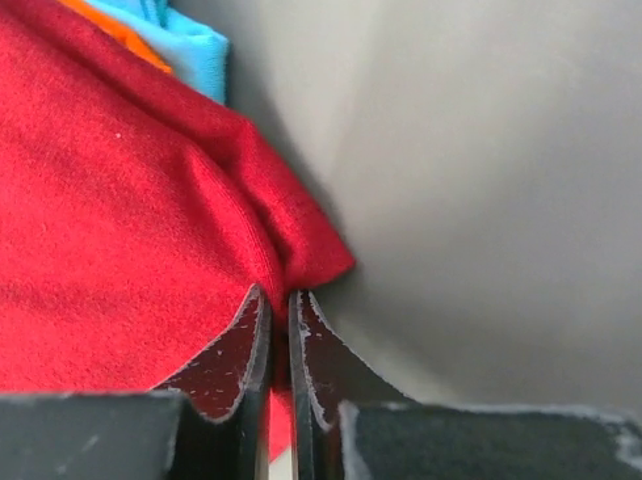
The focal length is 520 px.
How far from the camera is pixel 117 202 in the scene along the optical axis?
0.449ft

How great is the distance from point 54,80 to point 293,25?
65mm

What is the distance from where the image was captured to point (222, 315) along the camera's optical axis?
14.4 cm

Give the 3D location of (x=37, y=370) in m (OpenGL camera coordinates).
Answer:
(-0.088, -0.041, -0.156)

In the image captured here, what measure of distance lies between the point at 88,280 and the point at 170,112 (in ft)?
0.178

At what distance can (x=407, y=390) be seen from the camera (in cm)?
13.0

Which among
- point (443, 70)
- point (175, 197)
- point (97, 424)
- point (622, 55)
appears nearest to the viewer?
point (97, 424)

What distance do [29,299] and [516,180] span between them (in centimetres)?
13.8

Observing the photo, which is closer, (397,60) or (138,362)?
(397,60)

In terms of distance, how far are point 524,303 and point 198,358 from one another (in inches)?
2.46

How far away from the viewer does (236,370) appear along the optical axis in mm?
85

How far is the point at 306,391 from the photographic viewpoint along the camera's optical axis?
3.07 inches

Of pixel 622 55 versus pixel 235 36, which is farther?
pixel 235 36

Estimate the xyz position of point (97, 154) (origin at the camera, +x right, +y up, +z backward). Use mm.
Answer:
(-60, 23, -135)

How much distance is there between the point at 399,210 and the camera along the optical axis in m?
0.119

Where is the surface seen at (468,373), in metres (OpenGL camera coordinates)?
(0.032, -0.029, -0.115)

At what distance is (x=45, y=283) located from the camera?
0.149m

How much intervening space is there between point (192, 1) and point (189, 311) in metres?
0.099

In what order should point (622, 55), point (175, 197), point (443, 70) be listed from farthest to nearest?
point (175, 197) → point (443, 70) → point (622, 55)

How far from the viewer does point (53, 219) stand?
0.141 meters

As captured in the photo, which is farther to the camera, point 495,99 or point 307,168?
point 307,168

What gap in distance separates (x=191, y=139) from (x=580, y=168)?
97 mm

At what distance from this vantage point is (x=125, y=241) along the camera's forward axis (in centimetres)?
14.0
